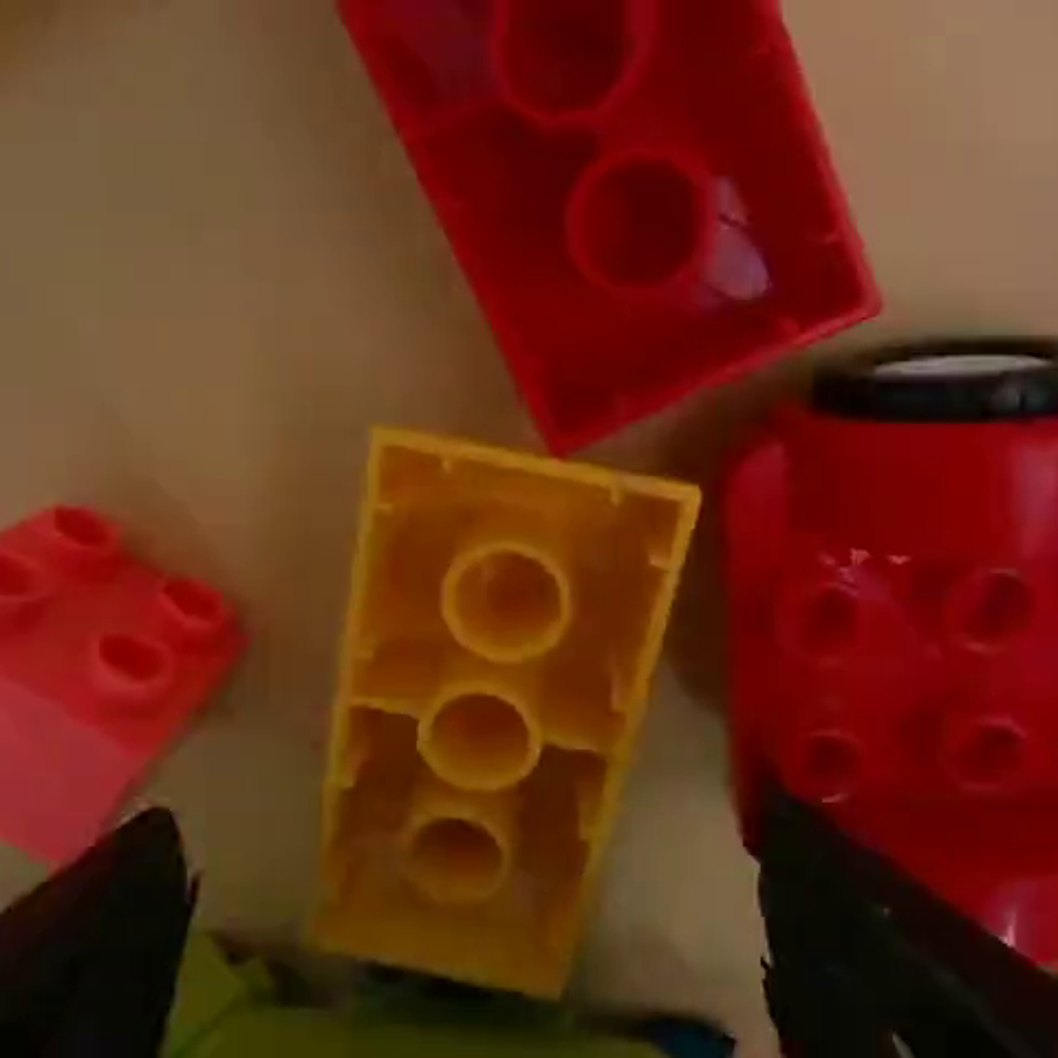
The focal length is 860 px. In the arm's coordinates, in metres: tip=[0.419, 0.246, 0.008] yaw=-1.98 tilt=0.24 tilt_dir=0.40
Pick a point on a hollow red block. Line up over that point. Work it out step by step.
Hollow red block: at (640, 210)
Going straight down, the gripper lands at: (476, 843)
Offset right in the picture ≈ 0.014 m
Offset up in the picture ≈ 0.066 m
Picture right, in the arm's axes = (cos(yaw), sin(yaw)) = (cos(-1.98), sin(-1.98)) = (-0.398, -0.917)
Picture up, in the arm's axes = (-sin(yaw), cos(yaw)) = (0.917, -0.398)
Move = offset right × picture right + offset up × picture up = 0.014 × (-0.398, -0.917) + 0.066 × (0.917, -0.398) = (0.055, -0.039) m
New position = tip + move = (0.419, 0.246) + (0.055, -0.039) = (0.474, 0.207) m
Length of the move = √(0.055² + (-0.039)²) = 0.067 m
Lined up already (within 0.02 m)? 0.067 ≥ 0.02, so no
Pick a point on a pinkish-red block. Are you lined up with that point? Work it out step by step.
Pinkish-red block: at (36, 673)
Going straight down, the gripper lands at: (476, 843)
Offset right in the picture ≈ -0.044 m
Offset up in the picture ≈ 0.022 m
Picture right, in the arm's axes = (cos(yaw), sin(yaw)) = (cos(-1.98), sin(-1.98)) = (-0.398, -0.917)
Picture up, in the arm's axes = (-sin(yaw), cos(yaw)) = (0.917, -0.398)
Move = offset right × picture right + offset up × picture up = -0.044 × (-0.398, -0.917) + 0.022 × (0.917, -0.398) = (0.038, 0.032) m
New position = tip + move = (0.419, 0.246) + (0.038, 0.032) = (0.457, 0.278) m
Length of the move = √(0.038² + 0.032²) = 0.050 m
Lined up (within 0.02 m)? 0.050 ≥ 0.02, so no
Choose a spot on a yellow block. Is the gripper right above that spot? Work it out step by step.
Yellow block: at (508, 607)
Going straight down, the gripper lands at: (476, 843)
Offset right in the picture ≈ 0.002 m
Offset up in the picture ≈ 0.027 m
Picture right, in the arm's axes = (cos(yaw), sin(yaw)) = (cos(-1.98), sin(-1.98)) = (-0.398, -0.917)
Picture up, in the arm's axes = (-sin(yaw), cos(yaw)) = (0.917, -0.398)
Move = offset right × picture right + offset up × picture up = 0.002 × (-0.398, -0.917) + 0.027 × (0.917, -0.398) = (0.024, -0.013) m
New position = tip + move = (0.419, 0.246) + (0.024, -0.013) = (0.443, 0.233) m
Length of the move = √(0.024² + (-0.013)²) = 0.027 m
Lined up (within 0.02 m)? 0.027 ≥ 0.02, so no
